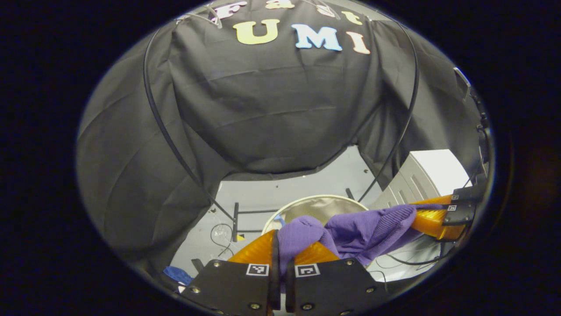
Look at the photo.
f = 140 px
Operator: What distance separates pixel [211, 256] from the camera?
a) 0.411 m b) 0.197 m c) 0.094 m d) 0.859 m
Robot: d
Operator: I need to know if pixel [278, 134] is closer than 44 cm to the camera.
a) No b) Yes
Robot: a
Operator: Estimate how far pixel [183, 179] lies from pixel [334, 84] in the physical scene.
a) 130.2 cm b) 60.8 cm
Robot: a
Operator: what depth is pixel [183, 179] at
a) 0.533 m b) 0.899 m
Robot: b
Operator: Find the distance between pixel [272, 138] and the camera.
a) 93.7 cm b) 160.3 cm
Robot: a
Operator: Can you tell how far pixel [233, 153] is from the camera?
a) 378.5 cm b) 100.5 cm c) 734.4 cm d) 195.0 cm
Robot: b
